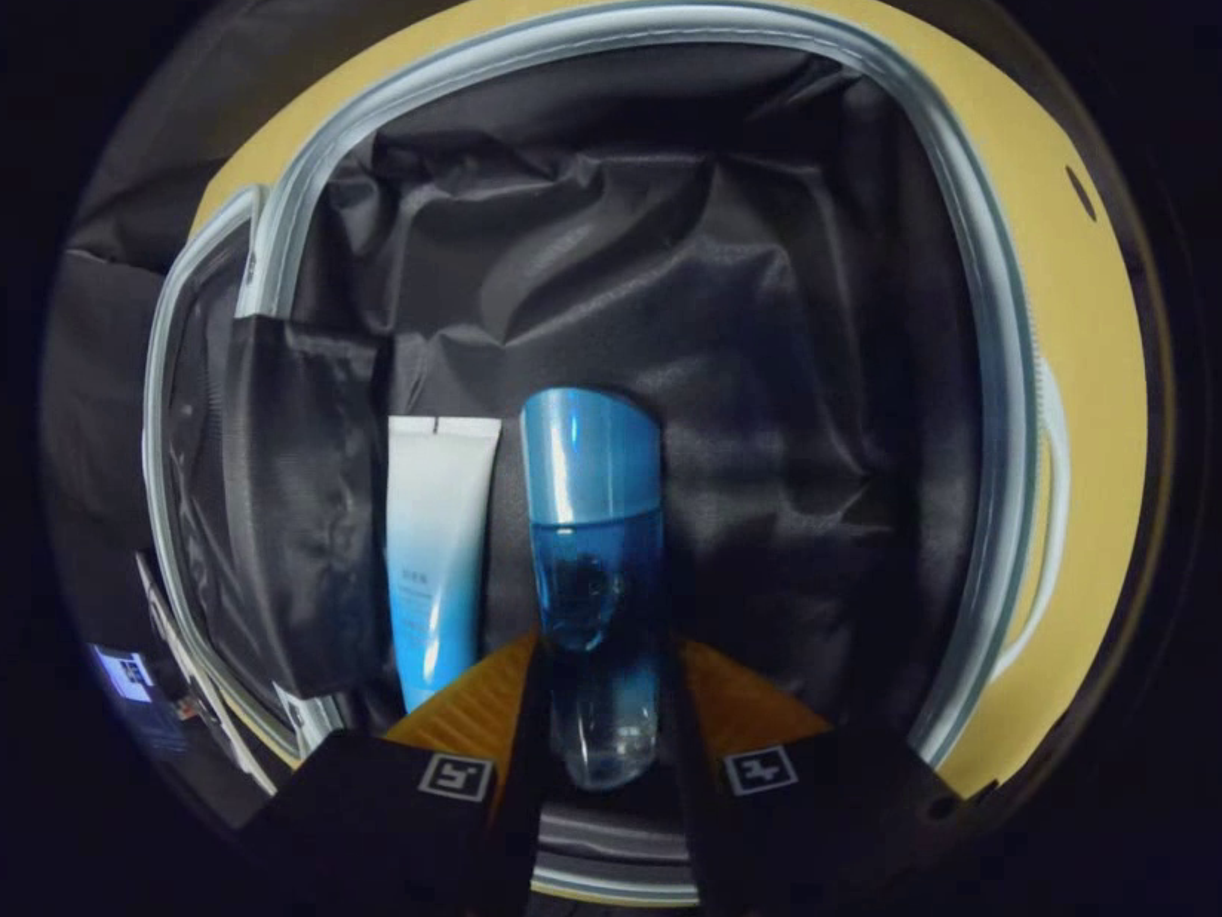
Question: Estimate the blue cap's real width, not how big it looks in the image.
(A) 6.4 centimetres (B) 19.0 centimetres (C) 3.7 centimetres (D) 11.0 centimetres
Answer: (C) 3.7 centimetres

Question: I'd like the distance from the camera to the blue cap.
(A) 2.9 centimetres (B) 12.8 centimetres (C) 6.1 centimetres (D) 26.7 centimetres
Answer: (B) 12.8 centimetres

